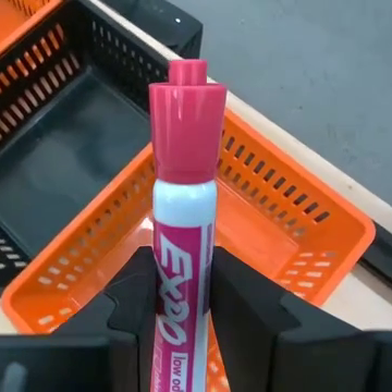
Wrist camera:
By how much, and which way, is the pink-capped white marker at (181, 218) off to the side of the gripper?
Left by 0.002 m
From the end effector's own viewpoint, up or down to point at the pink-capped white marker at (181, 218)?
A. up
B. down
A.
